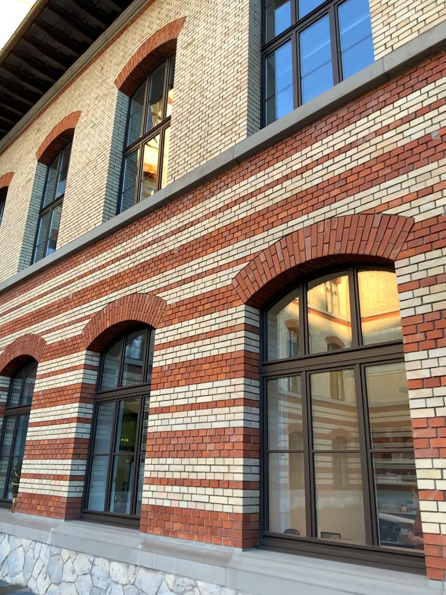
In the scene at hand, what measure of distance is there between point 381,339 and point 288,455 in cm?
142

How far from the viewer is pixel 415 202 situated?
4098mm

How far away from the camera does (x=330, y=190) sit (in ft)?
15.8

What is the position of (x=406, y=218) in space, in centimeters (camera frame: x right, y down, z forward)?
(155, -61, 413)

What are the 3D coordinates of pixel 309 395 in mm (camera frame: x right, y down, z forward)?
(834, 997, 4727)

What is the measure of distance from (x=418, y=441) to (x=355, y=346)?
1.07 m

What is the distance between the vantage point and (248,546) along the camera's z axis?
4.43m

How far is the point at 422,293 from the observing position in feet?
12.5

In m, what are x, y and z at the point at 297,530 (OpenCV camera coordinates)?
(0.67, 2.11, 4.36)

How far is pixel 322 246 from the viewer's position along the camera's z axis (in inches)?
186

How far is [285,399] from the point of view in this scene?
16.0 ft

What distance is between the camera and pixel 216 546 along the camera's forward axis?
14.9ft

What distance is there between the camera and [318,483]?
4438mm

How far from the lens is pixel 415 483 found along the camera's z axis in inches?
138

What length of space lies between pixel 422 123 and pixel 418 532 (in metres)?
3.26
